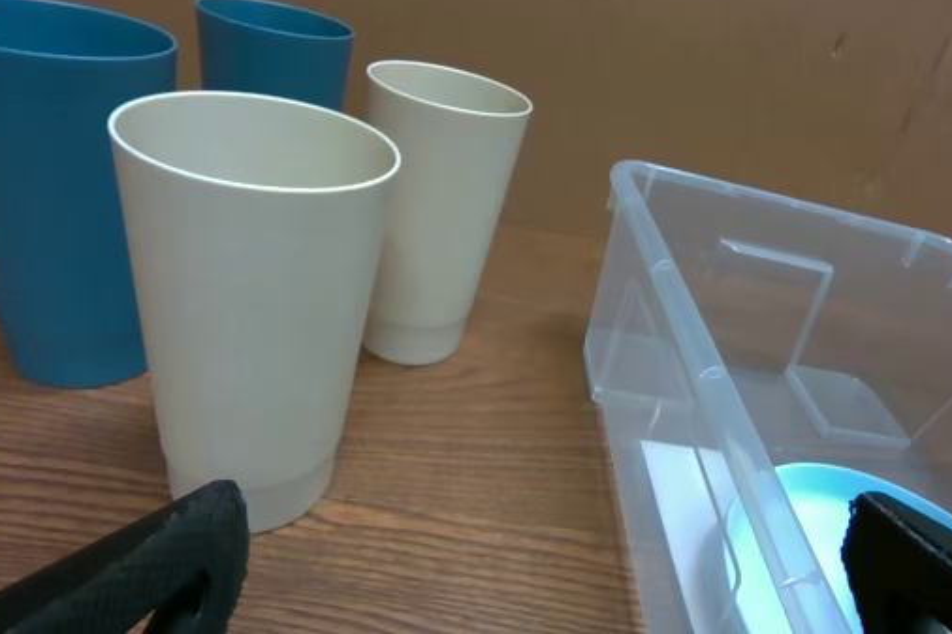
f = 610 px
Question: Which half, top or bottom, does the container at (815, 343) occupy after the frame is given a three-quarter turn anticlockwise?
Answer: Bottom.

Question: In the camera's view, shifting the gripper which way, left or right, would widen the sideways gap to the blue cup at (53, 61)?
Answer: Right.

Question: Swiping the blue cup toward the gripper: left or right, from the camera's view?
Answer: Right.

